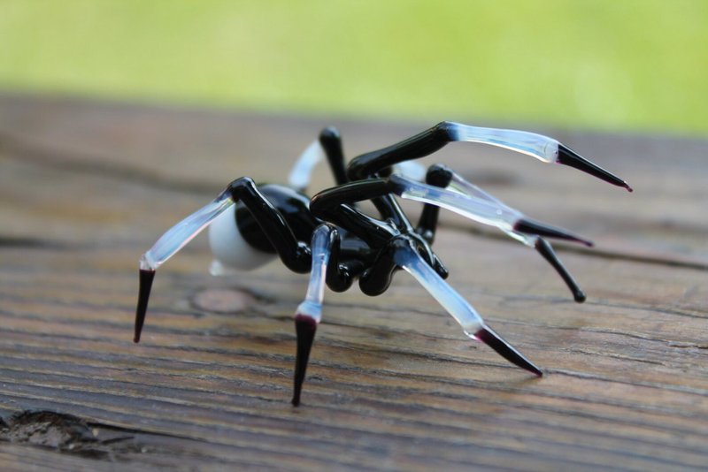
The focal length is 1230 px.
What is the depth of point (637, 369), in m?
0.143
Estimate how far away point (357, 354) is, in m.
0.150
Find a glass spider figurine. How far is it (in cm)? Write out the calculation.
Location: (364, 234)
Edge pixels: (141, 259), (629, 188)
Apparent size = sqrt((629 - 141)**2 + (259 - 188)**2) = 493 px
True size ~ 6.3 cm
Depth = focal length * true size / apparent size = 1230 * 6.3 / 493 = 15.7 cm
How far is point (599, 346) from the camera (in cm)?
14.8
